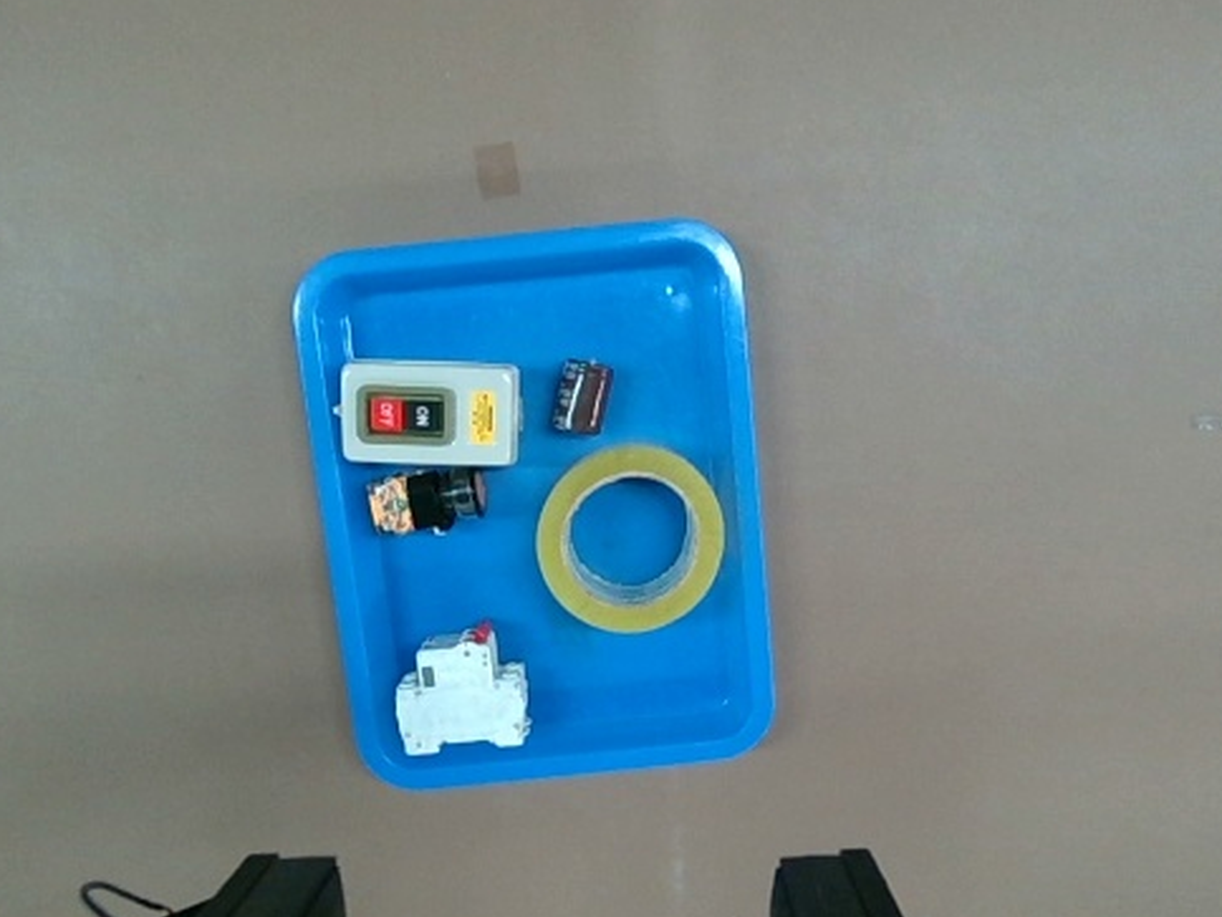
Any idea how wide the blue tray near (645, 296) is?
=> 10.3 in
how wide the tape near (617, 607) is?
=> 4.3 in
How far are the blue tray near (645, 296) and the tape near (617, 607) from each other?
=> 7.5 in
